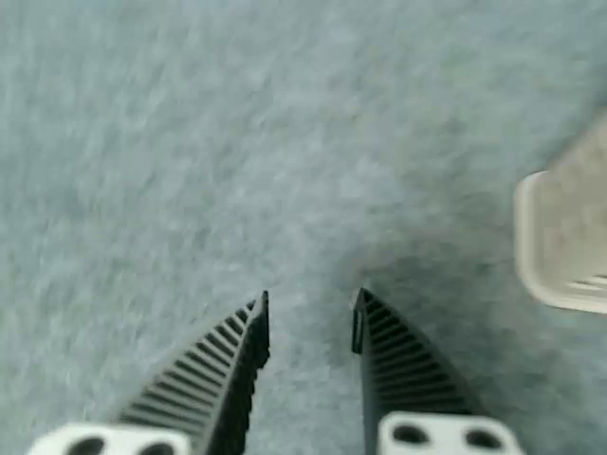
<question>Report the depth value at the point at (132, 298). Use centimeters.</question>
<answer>21.5</answer>
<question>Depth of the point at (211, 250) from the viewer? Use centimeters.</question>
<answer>22.0</answer>
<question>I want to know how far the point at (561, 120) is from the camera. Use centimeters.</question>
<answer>23.8</answer>
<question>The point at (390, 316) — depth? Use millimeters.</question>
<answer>110</answer>
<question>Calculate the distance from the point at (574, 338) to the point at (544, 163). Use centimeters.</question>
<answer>9.1</answer>
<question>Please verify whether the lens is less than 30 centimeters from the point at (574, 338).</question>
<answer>Yes.</answer>
